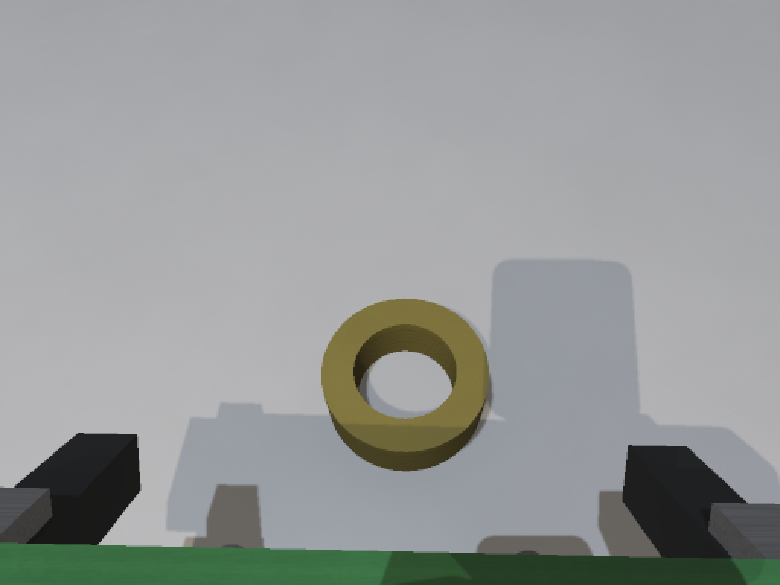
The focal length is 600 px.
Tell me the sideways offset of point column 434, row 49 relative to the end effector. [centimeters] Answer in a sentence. The left/right gap between the gripper fingers and point column 434, row 49 measures 2.4 centimeters right.
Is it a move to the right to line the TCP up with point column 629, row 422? yes
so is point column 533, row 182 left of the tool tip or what no
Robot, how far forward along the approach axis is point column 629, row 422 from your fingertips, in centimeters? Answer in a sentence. The axial distance from the jaws to point column 629, row 422 is 6.3 centimeters.
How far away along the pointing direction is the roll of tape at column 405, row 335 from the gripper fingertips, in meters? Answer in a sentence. Ignoring sideways offset, the roll of tape at column 405, row 335 is ahead of the fingertips along the approach axis by 0.075 meters.
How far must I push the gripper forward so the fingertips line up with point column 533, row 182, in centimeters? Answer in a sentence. To be level with point column 533, row 182, the gripper must still advance 13.7 centimeters.
